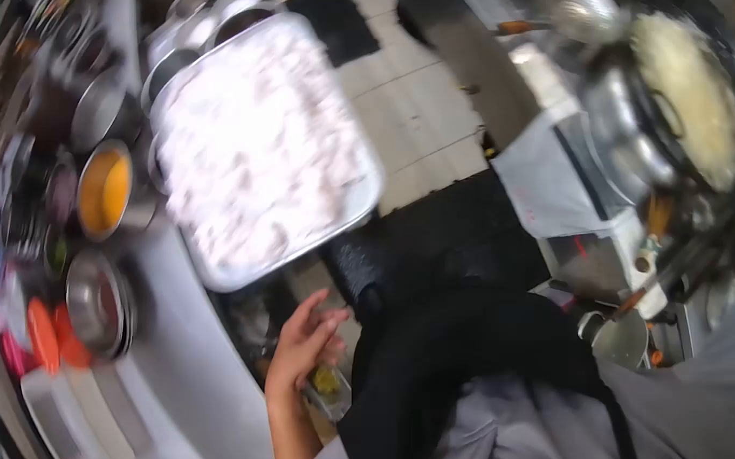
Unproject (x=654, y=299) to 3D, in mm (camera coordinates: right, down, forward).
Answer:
(673, 167, 553)

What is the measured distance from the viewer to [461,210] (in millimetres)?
1375

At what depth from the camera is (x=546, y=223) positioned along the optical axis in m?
0.872

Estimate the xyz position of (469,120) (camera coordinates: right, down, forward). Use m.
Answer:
(0.418, -0.464, 1.298)

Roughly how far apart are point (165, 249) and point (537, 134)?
34.68 inches

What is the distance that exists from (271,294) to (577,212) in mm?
940

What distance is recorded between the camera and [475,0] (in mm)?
646

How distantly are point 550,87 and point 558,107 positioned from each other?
5.2 cm

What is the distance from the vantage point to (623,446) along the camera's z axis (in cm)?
12.6

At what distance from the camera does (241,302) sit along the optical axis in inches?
37.10

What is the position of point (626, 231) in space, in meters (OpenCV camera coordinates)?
(0.595, 0.000, 0.596)

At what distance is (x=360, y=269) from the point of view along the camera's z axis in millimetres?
1453

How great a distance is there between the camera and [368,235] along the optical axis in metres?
1.445

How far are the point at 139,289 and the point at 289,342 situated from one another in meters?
0.406

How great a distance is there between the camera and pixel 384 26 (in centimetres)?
135.6

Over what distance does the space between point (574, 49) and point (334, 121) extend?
2.271ft

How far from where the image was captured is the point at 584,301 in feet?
3.653
